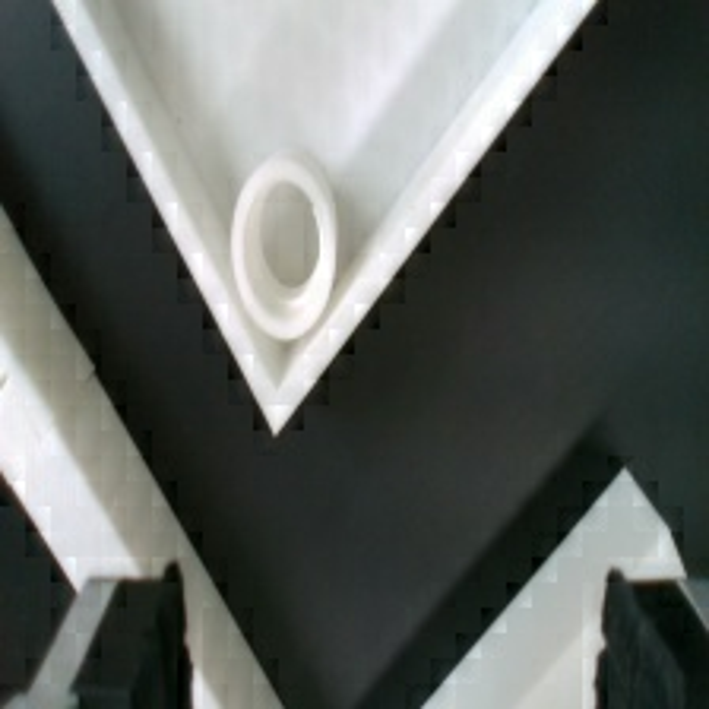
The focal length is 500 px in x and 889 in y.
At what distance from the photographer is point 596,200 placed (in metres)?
0.19

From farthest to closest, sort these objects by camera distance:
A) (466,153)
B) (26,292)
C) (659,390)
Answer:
1. (659,390)
2. (26,292)
3. (466,153)

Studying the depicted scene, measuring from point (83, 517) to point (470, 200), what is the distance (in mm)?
152

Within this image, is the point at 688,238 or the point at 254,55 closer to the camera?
the point at 254,55

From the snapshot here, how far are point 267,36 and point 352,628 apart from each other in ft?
0.45

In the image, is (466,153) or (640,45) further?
(640,45)

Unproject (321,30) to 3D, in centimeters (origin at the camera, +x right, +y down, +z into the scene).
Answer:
(-1.3, -6.2, 17.4)

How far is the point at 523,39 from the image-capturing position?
0.16 m

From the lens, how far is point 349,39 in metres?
0.17

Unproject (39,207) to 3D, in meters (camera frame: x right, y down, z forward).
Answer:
(-0.116, -0.029, 0.182)

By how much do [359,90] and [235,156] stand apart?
1.82 inches

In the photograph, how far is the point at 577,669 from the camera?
215mm

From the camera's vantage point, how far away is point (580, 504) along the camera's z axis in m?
0.21

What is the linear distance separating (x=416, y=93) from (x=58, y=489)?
5.77 inches

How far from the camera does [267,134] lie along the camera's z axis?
0.586 ft

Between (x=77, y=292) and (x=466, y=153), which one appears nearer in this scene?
(x=466, y=153)

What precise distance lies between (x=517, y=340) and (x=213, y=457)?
123 mm

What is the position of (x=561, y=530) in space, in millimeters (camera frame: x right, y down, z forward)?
(85, 43, 211)

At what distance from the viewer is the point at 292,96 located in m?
0.18

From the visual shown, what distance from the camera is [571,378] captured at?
20.1cm

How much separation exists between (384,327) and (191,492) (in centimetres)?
8.6

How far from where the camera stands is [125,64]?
0.16 meters

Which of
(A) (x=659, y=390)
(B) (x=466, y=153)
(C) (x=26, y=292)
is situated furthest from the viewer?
(A) (x=659, y=390)
